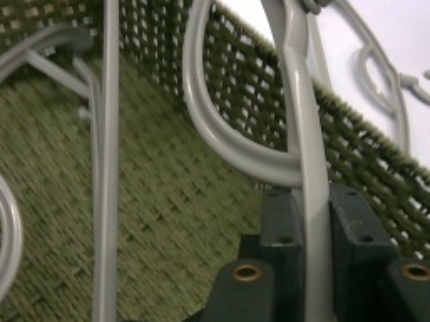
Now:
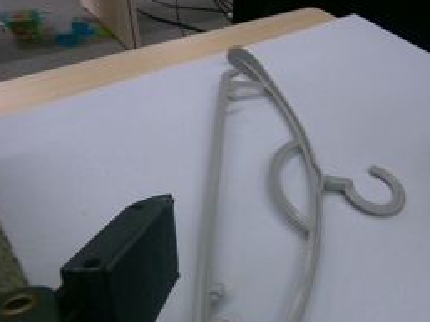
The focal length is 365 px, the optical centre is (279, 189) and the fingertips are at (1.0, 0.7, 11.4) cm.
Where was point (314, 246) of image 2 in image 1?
[403, 122]
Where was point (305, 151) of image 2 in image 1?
[379, 55]
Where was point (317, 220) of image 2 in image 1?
[401, 104]
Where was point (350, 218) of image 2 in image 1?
[418, 107]
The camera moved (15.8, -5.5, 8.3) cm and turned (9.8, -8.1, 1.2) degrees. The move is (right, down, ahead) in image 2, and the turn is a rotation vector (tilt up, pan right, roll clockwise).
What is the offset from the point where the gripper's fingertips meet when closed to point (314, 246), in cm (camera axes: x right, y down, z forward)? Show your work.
Match in image 1: (403, 122)
Lens distortion: small
Without the rotation = (403, 122) rotated by (-9.8, 8.1, -1.2) degrees = (460, 180)
Parallax in x = 460 − 314 = 146 px
Pixels from centre = 460 − 279 = 181 px
Depth = (focal length × move right − pixels from centre × move ahead) / parallax = (365 × 15.8 − 181 × 8.3) / 146 = (5767 − 1502.3) / 146 = 4264.7 / 146 = 29.2 cm
Right of the camera = (x − centre x) × depth / focal length = (314 − 279) × 29.2 / 365 = 2.8 cm
Down from the camera = (y − centre y) × depth / focal length = (246 − 189) × 29.2 / 365 = 4.6 cm
From the fingertips = (right, down, depth) − fingertips = (2.8, 4.6, 29.2) − (1.0, 0.7, 11.4) = (1.8, 3.9, 17.8) cm
If I closed now, would that point be between the fingertips? no
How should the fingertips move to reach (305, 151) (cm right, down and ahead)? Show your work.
Match in image 1: (379, 55)
Lens distortion: small
Without the rotation = (379, 55) rotated by (-9.8, 8.1, -1.2) degrees = (429, 115)
Parallax in x = 429 − 305 = 124 px
Pixels from centre = 429 − 279 = 150 px
Depth = (focal length × move right − pixels from centre × move ahead) / parallax = (365 × 15.8 − 150 × 8.3) / 124 = (5767 − 1245) / 124 = 4522 / 124 = 36.5 cm
Right of the camera = (x − centre x) × depth / focal length = (305 − 279) × 36.5 / 365 = 2.6 cm
Down from the camera = (y − centre y) × depth / focal length = (151 − 189) × 36.5 / 365 = -3.8 cm
From the fingertips = (right, down, depth) − fingertips = (2.6, -3.8, 36.5) − (1.0, 0.7, 11.4) = (1.6, -4.5, 25.1) cm
If I closed now, would that point be between the fingertips? no
